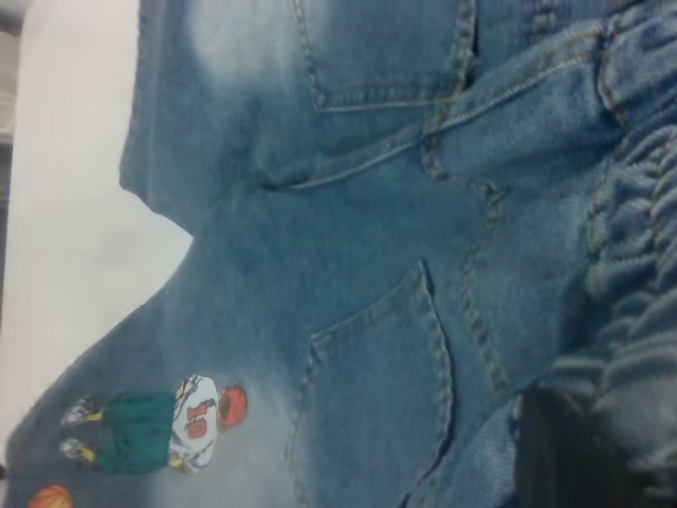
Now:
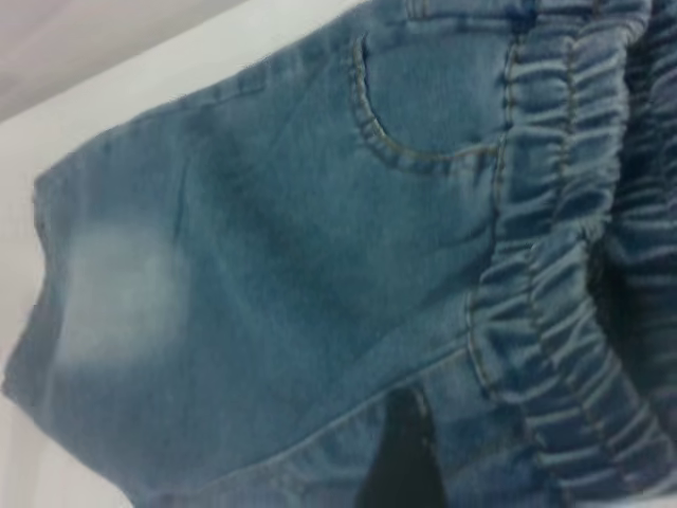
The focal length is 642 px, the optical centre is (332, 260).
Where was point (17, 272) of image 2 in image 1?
[100, 94]
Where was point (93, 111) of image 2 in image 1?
out of view
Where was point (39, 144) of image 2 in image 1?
out of view
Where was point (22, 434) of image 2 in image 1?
[114, 234]
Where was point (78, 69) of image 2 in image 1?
out of view
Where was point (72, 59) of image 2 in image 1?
out of view
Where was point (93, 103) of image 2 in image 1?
out of view
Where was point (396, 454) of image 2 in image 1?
on the gripper
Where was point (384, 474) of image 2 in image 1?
on the gripper
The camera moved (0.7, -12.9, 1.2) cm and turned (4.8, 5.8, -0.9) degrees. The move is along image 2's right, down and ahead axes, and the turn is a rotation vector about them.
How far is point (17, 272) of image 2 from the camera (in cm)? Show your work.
Same point in image 1: (100, 94)
Lens distortion: small
Without the rotation = (100, 94) rotated by (-4.8, -5.8, 0.9) degrees = (31, 140)
Disparity in y = 140 − 272 = -132 px
Pixels from centre = 140 − 260 = -120 px
Depth = (focal length × move down − pixels from centre × move ahead) ÷ disparity = (642 × (-12.9) − (-120) × 1.2) ÷ (-132) = (-8281.8 − (-144)) ÷ (-132) = -8137.8 ÷ (-132) = 61.6 cm
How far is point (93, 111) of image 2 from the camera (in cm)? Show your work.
Same point in image 1: out of view, so can't triangulate
Depth by eye ≈ 57.7 cm
